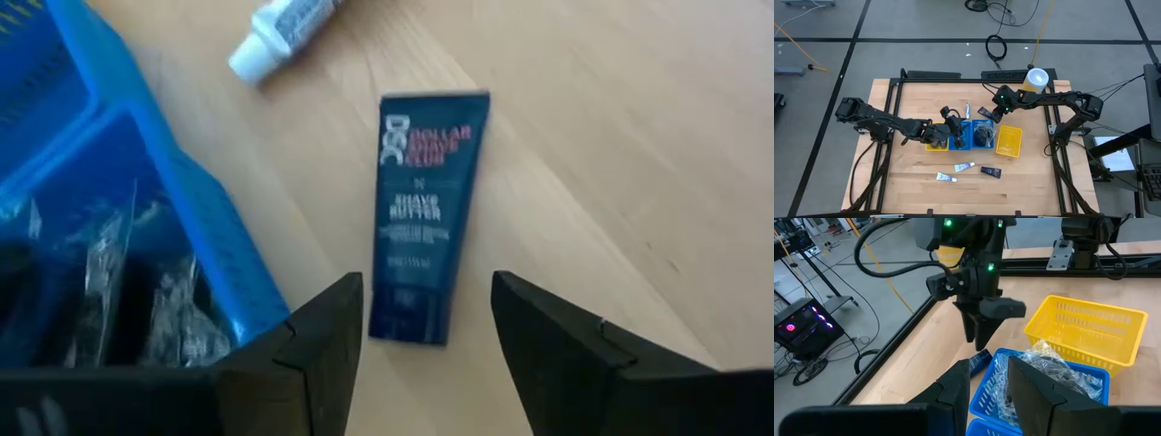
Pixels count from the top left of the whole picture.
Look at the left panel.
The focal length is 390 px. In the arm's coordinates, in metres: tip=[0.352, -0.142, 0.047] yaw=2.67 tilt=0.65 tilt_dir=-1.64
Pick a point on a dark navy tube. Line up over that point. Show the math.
Dark navy tube: at (425, 212)
Where the gripper would land: (438, 289)
Error right in the image ~ -0.005 m
Error up in the image ~ 0.027 m
Image right, in the arm's axes = (cos(yaw), sin(yaw)) = (cos(2.67), sin(2.67)) = (-0.891, 0.454)
Image up, in the arm's axes = (-sin(yaw), cos(yaw)) = (-0.454, -0.891)
Move = error right * image right + error up * image up = -0.005 * (-0.891, 0.454) + 0.027 * (-0.454, -0.891) = (-0.008, -0.026) m
Target = tip + move = (0.352, -0.142) + (-0.008, -0.026) = (0.344, -0.168) m
Length of the move = sqrt((-0.008)**2 + (-0.026)**2) = 0.027 m
Lined up already (within 0.02 m)? 0.027 >= 0.02, so no
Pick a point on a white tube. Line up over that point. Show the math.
White tube: at (281, 28)
Where the gripper would land: (438, 289)
Error right in the image ~ -0.064 m
Error up in the image ~ 0.111 m
Image right, in the arm's axes = (cos(yaw), sin(yaw)) = (cos(2.67), sin(2.67)) = (-0.891, 0.454)
Image up, in the arm's axes = (-sin(yaw), cos(yaw)) = (-0.454, -0.891)
Move = error right * image right + error up * image up = -0.064 * (-0.891, 0.454) + 0.111 * (-0.454, -0.891) = (0.007, -0.128) m
Target = tip + move = (0.352, -0.142) + (0.007, -0.128) = (0.359, -0.270) m
Length of the move = sqrt(0.007**2 + (-0.128)**2) = 0.128 m
Lined up already (within 0.02 m)? 0.128 >= 0.02, so no
